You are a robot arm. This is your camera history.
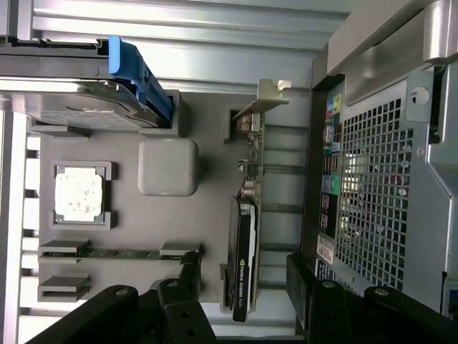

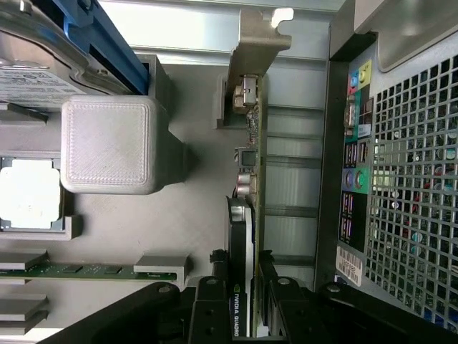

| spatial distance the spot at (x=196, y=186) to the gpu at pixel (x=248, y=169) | 0.07 m |
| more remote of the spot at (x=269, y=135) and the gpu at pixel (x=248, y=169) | the spot at (x=269, y=135) |
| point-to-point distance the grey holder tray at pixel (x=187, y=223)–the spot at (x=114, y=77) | 0.12 m |
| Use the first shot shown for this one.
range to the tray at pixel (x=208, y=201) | 0.28 m |
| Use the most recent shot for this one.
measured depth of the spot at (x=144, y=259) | 0.21 m |
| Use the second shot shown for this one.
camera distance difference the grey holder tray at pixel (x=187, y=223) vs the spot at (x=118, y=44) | 0.09 m |
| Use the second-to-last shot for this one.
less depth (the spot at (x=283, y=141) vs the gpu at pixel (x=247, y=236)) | the gpu at pixel (x=247, y=236) |
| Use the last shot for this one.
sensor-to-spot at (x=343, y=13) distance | 0.19 m |
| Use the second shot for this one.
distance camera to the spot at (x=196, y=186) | 0.22 m |
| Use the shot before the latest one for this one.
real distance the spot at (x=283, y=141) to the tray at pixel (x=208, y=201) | 0.10 m |
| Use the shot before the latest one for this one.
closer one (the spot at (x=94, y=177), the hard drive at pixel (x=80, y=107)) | the hard drive at pixel (x=80, y=107) |
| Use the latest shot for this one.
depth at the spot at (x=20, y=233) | 0.21 m |
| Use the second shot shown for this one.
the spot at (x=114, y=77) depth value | 0.14 m |
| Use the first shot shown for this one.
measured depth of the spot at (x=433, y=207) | 0.13 m |
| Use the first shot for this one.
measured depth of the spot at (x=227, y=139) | 0.25 m |
